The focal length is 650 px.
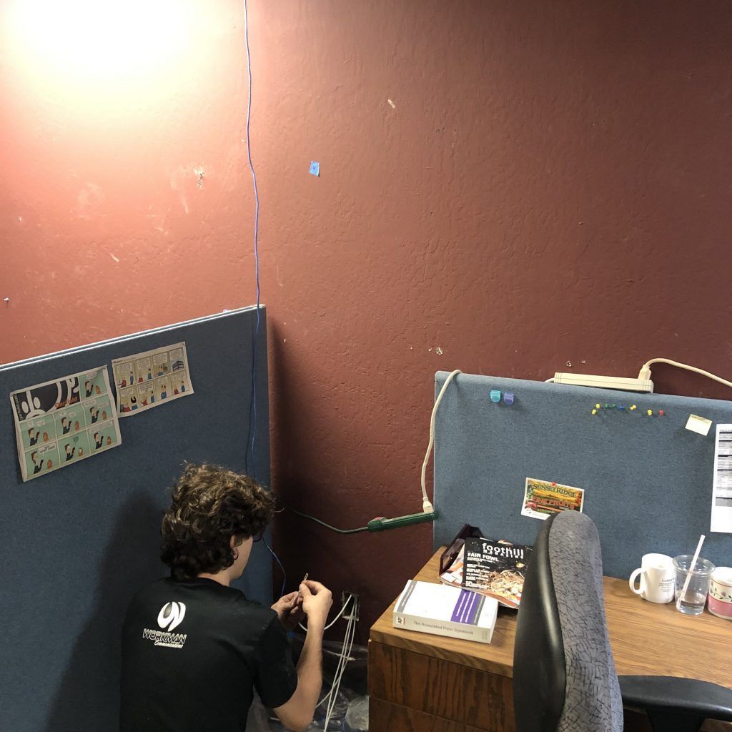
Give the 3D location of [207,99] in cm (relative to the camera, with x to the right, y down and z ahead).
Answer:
(-46, -77, 188)

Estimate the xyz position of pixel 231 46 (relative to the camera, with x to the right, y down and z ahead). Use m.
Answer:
(-0.37, -0.89, 1.82)

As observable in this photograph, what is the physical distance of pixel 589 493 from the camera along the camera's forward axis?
60.2 inches

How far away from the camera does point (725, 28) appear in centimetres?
133

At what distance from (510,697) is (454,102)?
132cm

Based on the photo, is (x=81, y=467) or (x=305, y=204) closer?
(x=81, y=467)

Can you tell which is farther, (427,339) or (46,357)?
(427,339)

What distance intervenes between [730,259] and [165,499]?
138 cm

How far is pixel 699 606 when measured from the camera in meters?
1.36

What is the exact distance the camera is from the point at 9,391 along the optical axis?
1.13 meters

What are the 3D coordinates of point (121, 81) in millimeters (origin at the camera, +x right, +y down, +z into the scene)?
(-745, -870, 1992)

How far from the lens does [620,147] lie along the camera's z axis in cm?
145

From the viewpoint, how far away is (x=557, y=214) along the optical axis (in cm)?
154

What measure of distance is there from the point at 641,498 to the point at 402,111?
3.61 feet

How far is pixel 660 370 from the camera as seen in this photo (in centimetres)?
150

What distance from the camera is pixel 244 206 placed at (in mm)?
1892

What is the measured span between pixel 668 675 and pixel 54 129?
2.25 metres

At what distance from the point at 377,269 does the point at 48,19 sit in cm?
135

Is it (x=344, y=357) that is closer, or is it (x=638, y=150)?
(x=638, y=150)

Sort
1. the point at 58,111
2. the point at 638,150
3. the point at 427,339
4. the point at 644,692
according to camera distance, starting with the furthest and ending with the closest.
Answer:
the point at 58,111
the point at 427,339
the point at 638,150
the point at 644,692

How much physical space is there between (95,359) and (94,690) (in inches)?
28.1

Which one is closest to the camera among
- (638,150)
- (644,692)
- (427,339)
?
(644,692)

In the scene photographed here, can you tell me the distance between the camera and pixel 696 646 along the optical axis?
124 cm
